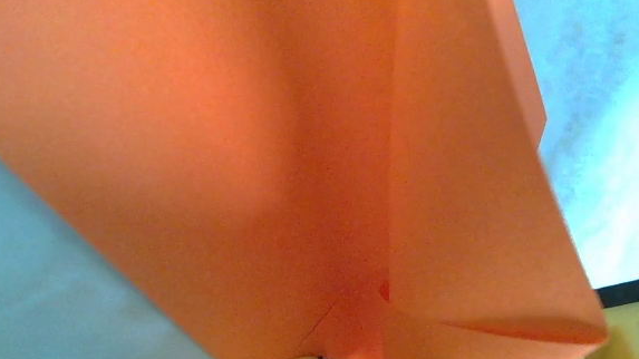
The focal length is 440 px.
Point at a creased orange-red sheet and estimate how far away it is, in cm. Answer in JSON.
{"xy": [288, 137], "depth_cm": 7.6}
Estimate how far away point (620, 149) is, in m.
0.172
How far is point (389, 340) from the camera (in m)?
0.086
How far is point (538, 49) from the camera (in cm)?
12.0
